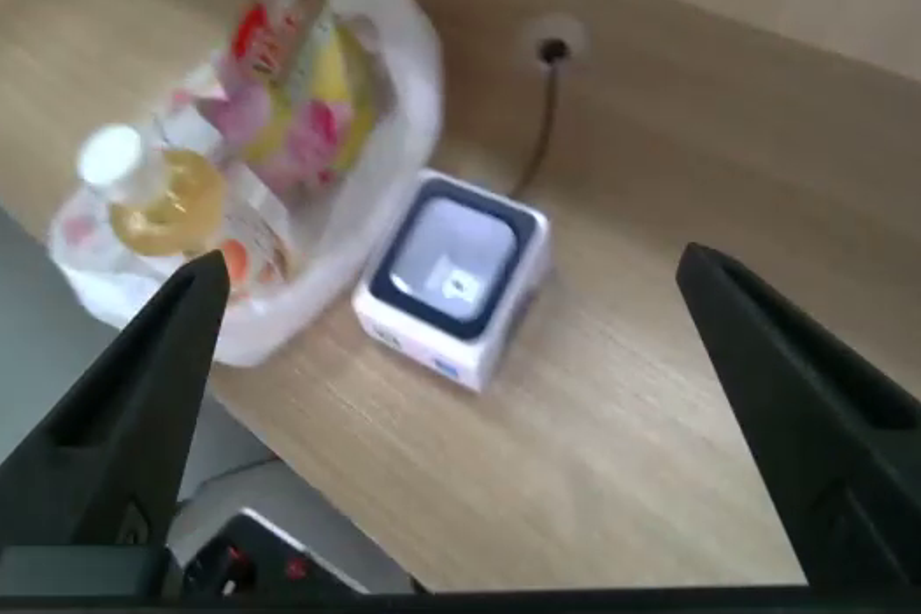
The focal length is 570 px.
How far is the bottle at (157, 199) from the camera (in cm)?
30.2
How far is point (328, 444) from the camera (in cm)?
40.5
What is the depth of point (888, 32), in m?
0.38
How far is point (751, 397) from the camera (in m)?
0.10
